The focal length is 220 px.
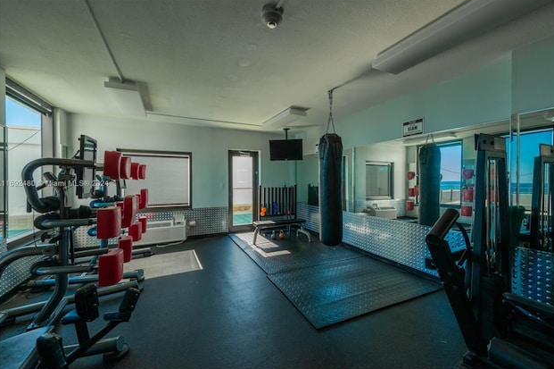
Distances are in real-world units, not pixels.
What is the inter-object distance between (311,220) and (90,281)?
457cm

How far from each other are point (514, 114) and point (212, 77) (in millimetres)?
3430

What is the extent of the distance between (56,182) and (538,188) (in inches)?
184

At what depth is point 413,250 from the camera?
340 cm

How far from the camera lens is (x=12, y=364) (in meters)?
1.27

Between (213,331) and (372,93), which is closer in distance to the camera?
(213,331)

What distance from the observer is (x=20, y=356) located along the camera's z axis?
1312mm

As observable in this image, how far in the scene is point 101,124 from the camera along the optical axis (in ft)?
15.4

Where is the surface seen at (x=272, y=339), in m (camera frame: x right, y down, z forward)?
(-0.04, 1.41, 2.02)

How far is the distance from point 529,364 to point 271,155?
5.03 meters

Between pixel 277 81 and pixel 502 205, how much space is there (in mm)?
2792

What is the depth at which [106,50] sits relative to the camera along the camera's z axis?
2255 millimetres

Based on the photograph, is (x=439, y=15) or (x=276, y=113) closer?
(x=439, y=15)

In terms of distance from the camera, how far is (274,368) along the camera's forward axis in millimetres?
1704

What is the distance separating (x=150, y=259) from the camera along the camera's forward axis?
4062 mm

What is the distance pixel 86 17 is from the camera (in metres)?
1.80

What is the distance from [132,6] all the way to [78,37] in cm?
84

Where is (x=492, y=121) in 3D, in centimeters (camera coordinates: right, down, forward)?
(253, -73, 254)

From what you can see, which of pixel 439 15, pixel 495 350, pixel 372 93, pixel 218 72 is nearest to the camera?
pixel 495 350

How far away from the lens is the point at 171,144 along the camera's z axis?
208 inches

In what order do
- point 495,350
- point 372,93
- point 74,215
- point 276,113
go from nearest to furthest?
point 495,350
point 74,215
point 372,93
point 276,113

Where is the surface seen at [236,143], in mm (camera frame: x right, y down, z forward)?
(-1077, -1108, 5936)
